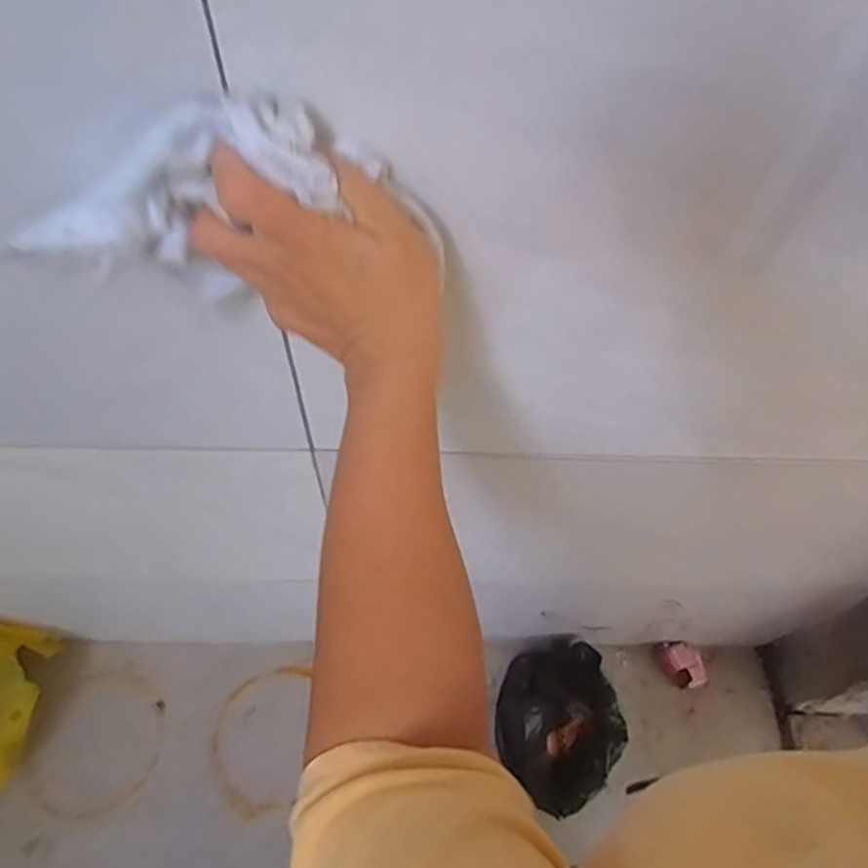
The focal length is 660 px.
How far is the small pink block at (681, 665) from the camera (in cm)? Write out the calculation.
Edges: (660, 664), (705, 664)
Physical size ≈ 8.8 cm
Apparent size = 705 - 660 = 45 px
Depth = focal length × physical size / apparent size = 660 × 8.8 / 45 = 129.1 cm
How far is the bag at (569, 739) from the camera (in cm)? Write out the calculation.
Edges: (562, 635), (561, 820)
Physical size ≈ 33.3 cm
Apparent size = √((562 - 561)² + (820 - 635)²) = 185 px
Depth = focal length × physical size / apparent size = 660 × 33.3 / 185 = 118.8 cm
